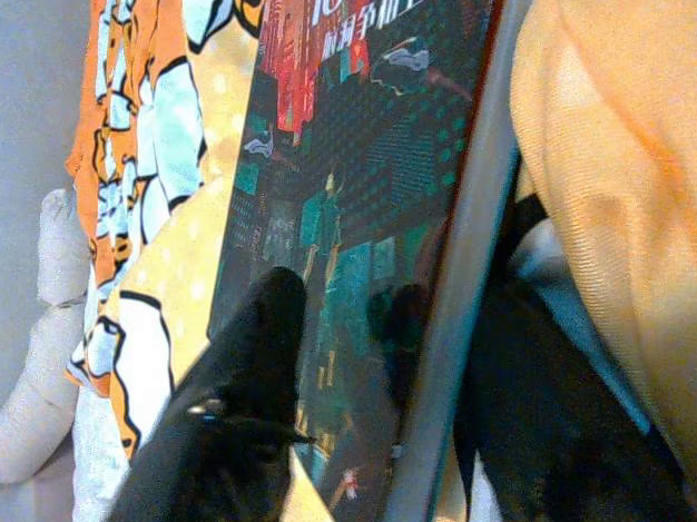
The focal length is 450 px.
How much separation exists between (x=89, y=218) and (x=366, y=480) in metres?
0.807

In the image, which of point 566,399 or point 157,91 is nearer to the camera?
point 566,399

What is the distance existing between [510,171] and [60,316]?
3.713 feet

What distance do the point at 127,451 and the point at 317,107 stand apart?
28.0 centimetres

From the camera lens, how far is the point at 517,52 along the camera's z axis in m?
0.077

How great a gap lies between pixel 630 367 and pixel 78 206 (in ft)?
3.123

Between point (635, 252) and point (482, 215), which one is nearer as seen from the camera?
point (635, 252)

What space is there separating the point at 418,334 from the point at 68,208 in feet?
3.370

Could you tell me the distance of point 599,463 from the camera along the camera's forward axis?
5.9 cm

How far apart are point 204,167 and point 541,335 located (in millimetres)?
200

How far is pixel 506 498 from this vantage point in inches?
2.75

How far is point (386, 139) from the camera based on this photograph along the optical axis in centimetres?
10.5

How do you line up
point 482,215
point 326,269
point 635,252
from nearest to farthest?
point 635,252
point 482,215
point 326,269

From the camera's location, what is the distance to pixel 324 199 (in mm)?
132

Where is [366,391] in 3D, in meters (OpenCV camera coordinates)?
(0.004, 0.029, 0.102)

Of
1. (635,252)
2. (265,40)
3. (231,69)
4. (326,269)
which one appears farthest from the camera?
(231,69)

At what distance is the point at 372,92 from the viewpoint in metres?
0.114

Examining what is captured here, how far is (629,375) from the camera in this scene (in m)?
0.069

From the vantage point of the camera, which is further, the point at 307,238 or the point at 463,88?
the point at 307,238

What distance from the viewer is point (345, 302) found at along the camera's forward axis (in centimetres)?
11.6

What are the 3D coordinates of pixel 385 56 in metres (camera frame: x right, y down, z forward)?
(0.009, -0.049, 0.108)

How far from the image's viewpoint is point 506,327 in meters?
0.079

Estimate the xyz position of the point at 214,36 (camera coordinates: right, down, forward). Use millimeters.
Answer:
(-71, -120, 240)
